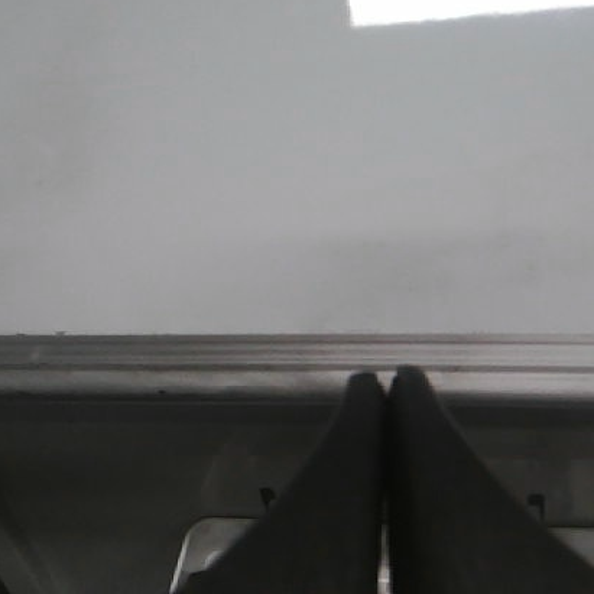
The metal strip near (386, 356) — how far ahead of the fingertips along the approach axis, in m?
0.084

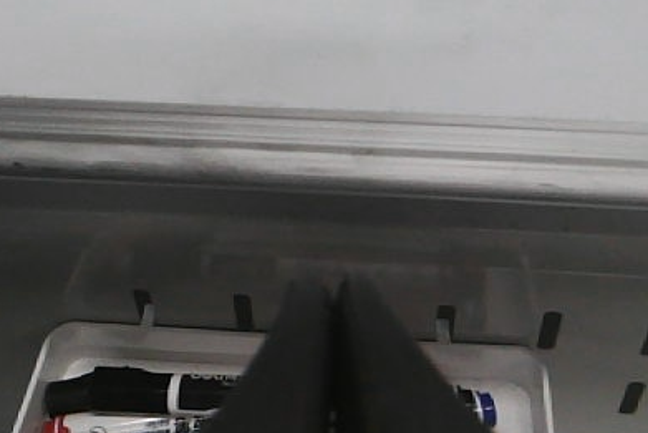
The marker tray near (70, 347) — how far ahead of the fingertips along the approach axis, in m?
0.183

